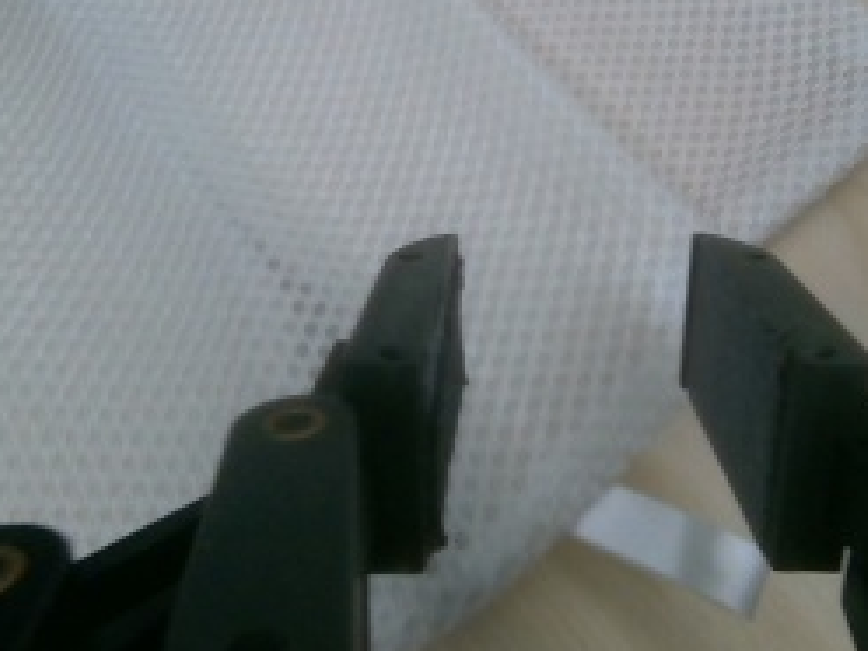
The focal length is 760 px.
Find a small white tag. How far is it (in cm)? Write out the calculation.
Location: (677, 547)
Edge pixels: (591, 507), (760, 584)
Apparent size = sqrt((760 - 591)^2 + (584 - 507)^2) = 186 px
True size ≈ 3.4 cm
Depth = focal length * true size / apparent size = 760 * 3.4 / 186 = 13.9 cm
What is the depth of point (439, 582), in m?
0.13
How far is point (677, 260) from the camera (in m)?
0.16
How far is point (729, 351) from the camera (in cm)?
8.7
